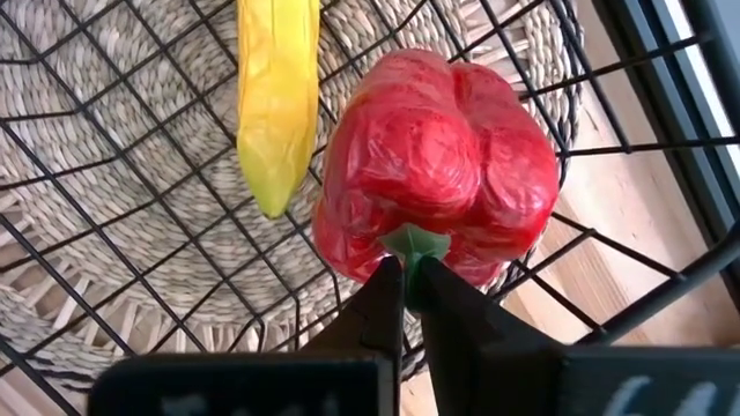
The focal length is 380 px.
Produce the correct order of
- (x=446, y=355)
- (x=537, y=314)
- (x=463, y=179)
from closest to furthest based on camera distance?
(x=446, y=355) < (x=463, y=179) < (x=537, y=314)

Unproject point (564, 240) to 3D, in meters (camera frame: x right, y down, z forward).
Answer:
(0.117, 0.020, 0.233)

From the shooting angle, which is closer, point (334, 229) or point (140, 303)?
point (334, 229)

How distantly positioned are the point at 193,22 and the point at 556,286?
25.8 cm

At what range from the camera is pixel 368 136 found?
0.317 ft

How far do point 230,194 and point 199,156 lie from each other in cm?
2.6

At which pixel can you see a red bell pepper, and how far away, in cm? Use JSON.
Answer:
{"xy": [434, 168], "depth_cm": 9.3}

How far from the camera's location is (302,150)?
163 millimetres

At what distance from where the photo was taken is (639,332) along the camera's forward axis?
25.6 centimetres

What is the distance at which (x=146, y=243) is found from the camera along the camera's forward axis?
0.206m

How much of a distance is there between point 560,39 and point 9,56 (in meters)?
0.280

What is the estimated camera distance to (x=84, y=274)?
0.676 feet

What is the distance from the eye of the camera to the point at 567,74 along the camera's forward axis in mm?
204

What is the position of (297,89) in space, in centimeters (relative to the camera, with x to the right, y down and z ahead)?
(-3.4, -5.0, 15.8)

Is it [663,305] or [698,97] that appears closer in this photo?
[663,305]

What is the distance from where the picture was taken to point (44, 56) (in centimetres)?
18.1

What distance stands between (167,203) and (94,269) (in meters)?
0.057

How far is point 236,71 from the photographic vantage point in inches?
7.44
